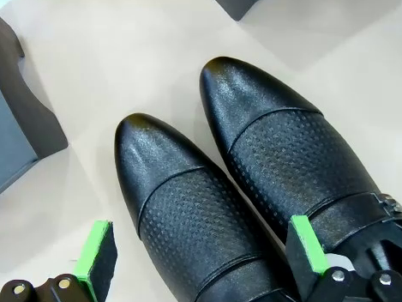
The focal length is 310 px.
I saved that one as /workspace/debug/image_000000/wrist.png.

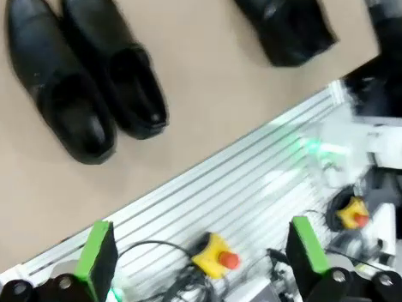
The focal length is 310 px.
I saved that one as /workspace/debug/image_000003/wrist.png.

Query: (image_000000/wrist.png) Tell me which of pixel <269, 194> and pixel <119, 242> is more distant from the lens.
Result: That's pixel <119, 242>.
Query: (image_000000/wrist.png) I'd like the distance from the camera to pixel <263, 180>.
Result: Depth: 19.3 cm.
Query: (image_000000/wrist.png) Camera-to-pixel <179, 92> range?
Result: I'd say 26.3 cm.
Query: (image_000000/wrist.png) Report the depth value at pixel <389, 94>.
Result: Roughly 24.2 cm from the viewpoint.
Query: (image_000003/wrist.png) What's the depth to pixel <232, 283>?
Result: Looks like 76.9 cm.
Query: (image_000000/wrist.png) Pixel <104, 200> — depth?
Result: 26.1 cm or so.
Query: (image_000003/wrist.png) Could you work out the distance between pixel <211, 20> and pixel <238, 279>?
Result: Somewhere around 63.3 cm.
